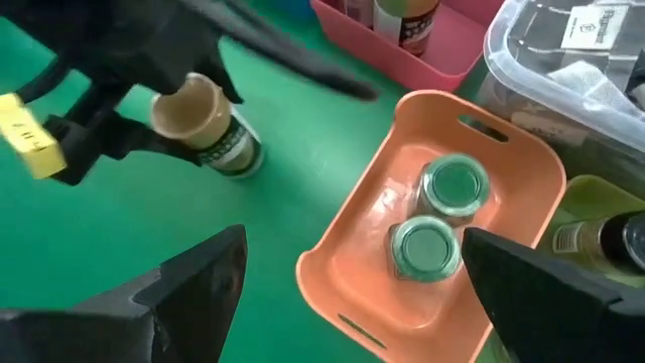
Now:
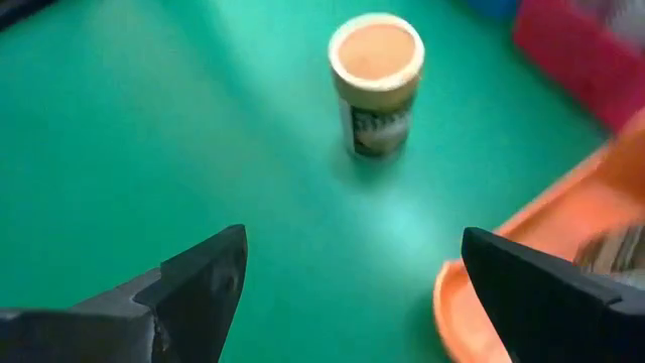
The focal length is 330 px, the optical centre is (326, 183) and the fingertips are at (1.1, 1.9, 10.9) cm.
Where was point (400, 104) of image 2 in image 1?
[225, 134]
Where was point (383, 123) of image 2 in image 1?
[219, 153]
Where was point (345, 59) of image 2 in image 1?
[161, 124]
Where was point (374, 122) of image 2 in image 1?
[212, 155]
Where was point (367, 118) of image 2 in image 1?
[206, 154]
